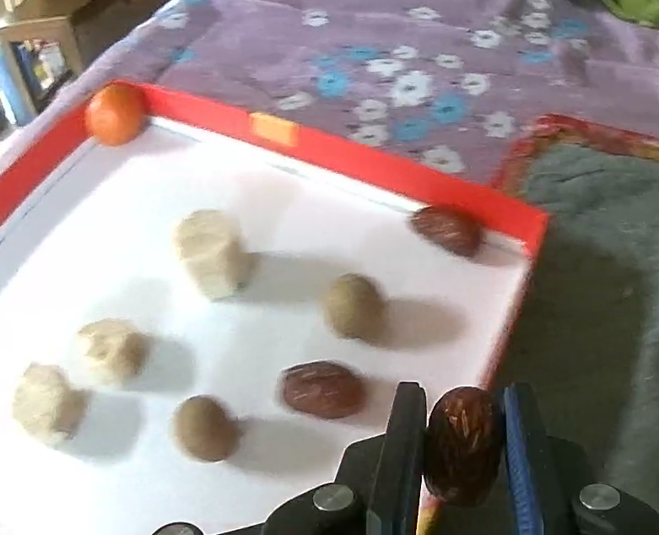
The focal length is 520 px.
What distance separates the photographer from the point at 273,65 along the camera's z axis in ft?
1.052

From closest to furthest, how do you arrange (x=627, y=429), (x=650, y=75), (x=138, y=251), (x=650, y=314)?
(x=627, y=429)
(x=650, y=314)
(x=138, y=251)
(x=650, y=75)

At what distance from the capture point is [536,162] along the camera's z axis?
9.59 inches

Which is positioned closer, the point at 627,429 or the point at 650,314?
the point at 627,429

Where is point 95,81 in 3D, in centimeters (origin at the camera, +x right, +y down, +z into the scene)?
(-16.7, -12.3, 31.6)

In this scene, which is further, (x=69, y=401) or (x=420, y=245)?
(x=420, y=245)

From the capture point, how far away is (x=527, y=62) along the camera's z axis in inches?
12.19

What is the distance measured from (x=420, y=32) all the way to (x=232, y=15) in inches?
5.74

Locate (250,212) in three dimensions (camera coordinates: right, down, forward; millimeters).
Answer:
(-37, -25, 238)

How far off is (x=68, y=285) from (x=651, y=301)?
264mm

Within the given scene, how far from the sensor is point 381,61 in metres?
0.309

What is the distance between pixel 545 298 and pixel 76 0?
54.61 inches

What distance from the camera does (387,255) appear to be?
0.216m

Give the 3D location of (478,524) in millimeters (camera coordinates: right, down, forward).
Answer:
(45, 85, 151)

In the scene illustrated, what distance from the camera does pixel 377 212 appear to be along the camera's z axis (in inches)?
9.08

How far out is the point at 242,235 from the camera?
229mm

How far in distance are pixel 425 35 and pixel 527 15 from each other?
9.5 centimetres

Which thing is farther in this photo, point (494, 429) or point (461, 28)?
point (461, 28)

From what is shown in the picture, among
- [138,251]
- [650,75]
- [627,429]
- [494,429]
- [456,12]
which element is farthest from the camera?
[456,12]

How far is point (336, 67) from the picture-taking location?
31.3cm

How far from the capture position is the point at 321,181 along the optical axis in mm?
245

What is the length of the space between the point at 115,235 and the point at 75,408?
0.090 metres

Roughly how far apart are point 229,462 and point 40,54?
1.893 meters
